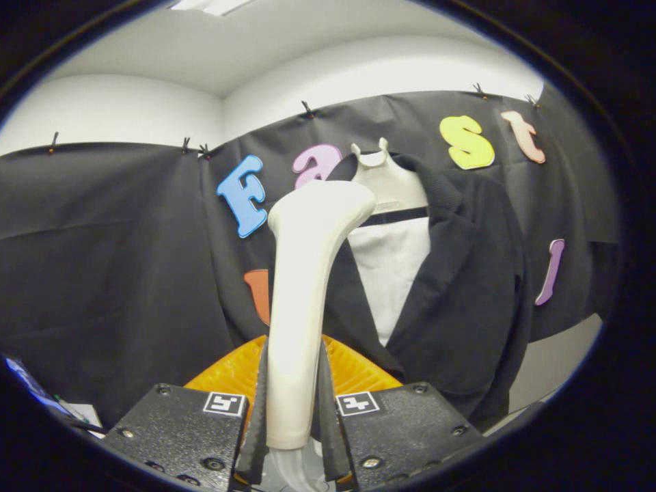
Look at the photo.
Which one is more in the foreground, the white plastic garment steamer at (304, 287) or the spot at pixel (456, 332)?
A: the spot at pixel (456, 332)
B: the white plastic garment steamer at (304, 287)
B
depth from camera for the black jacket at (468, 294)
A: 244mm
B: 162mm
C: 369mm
A
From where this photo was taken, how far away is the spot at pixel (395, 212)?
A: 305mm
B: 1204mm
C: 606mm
A
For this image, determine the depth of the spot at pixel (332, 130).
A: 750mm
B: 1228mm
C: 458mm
A
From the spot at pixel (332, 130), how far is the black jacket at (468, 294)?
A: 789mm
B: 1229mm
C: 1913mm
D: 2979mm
A
